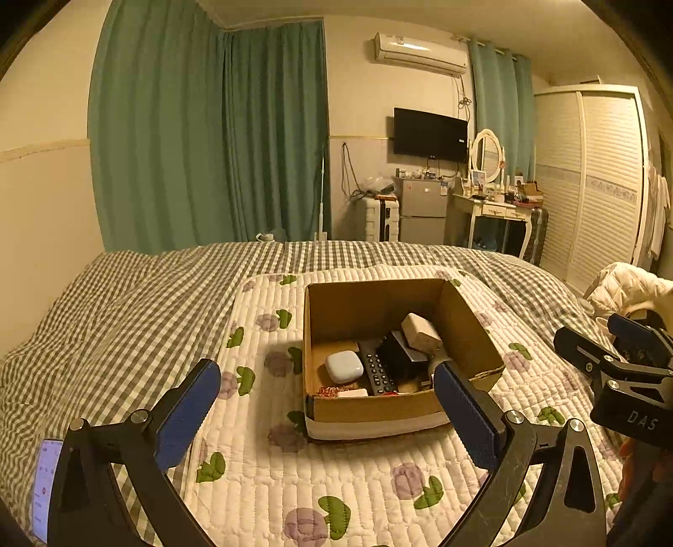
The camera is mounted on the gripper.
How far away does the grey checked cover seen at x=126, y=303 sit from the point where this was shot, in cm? 40.0
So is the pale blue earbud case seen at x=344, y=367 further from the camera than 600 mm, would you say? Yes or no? no
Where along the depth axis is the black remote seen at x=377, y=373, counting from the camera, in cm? 33.9
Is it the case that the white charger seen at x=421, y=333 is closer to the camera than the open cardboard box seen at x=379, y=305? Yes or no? yes
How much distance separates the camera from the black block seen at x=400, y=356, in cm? 33.8
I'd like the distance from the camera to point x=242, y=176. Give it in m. 2.127
